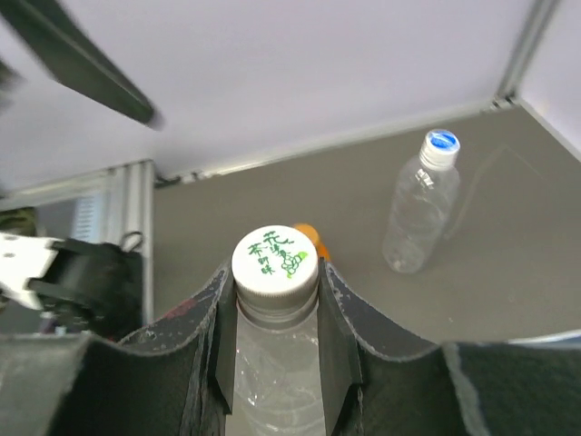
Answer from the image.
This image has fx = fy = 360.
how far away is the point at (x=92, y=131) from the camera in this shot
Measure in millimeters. 599 millimeters
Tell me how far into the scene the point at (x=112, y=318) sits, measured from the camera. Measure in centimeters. 41.2 centimeters
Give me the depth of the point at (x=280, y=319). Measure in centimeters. 12.3 centimeters
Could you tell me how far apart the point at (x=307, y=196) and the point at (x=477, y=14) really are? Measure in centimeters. 42.1 centimeters
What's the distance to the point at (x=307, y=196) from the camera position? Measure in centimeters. 58.7 centimeters
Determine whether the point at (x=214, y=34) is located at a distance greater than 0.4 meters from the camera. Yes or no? yes
